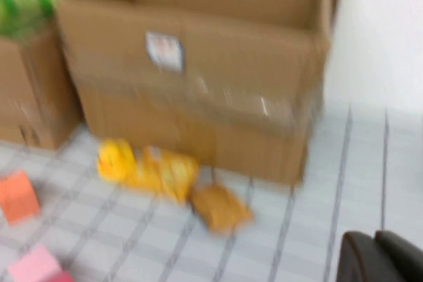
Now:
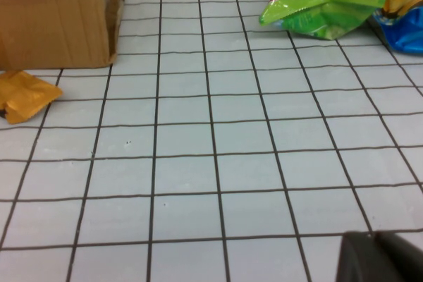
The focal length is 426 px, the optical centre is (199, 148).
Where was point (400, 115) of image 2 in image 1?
out of view
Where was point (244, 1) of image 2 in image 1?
out of view
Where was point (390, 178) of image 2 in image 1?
out of view
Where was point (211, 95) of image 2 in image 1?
hidden
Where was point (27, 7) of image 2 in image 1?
[245, 137]
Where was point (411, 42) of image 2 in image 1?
out of view
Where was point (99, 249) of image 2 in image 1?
out of view
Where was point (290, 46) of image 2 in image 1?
out of view
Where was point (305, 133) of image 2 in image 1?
out of view
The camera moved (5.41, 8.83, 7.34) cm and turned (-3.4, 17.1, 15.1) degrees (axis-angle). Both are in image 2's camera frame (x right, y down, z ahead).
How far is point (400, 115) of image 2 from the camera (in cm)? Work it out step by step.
Same point in image 1: out of view, so can't triangulate
Depth: about 36.9 cm
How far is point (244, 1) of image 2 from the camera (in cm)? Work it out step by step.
Same point in image 1: out of view, so can't triangulate
Depth: about 53.1 cm
